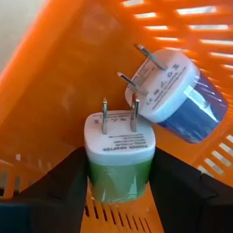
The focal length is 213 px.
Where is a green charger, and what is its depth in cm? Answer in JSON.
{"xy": [119, 161], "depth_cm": 8.0}
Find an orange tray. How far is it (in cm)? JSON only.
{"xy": [59, 95], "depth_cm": 9.6}
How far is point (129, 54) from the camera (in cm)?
9.8
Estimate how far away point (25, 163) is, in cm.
10.8
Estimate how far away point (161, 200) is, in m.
0.086
